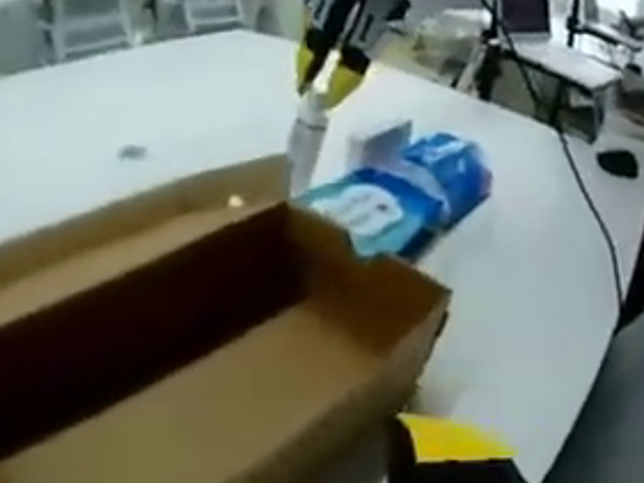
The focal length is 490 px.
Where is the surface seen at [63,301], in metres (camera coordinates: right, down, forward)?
(-0.151, 0.038, 0.257)

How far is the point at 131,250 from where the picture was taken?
42.3 centimetres

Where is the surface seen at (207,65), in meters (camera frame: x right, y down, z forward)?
(-0.239, -0.389, 0.997)

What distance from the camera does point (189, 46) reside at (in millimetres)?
1139

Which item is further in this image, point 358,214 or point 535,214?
point 535,214

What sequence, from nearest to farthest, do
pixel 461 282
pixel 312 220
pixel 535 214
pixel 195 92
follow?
pixel 312 220 < pixel 461 282 < pixel 535 214 < pixel 195 92

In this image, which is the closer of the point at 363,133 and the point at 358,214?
the point at 358,214

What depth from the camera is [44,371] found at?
0.854ft

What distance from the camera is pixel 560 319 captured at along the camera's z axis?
43.4cm

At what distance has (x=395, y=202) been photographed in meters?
0.501

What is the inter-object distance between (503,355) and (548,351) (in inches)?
2.04

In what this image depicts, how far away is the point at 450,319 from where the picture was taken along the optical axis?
0.422 meters

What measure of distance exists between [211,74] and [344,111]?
12.41 inches

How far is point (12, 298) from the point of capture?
0.342m

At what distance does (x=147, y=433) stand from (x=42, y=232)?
215 mm

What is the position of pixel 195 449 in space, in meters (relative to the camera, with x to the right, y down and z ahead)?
(-0.073, 0.135, 0.283)

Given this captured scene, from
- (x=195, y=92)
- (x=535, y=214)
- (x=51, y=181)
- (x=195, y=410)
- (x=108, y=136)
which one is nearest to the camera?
(x=195, y=410)

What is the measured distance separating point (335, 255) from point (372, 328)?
6.3 cm

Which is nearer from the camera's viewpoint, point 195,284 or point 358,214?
point 195,284

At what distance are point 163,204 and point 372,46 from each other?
25.6cm

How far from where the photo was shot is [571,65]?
97.0 cm

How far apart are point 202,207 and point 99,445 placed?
264 millimetres

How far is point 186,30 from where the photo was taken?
10.429 ft
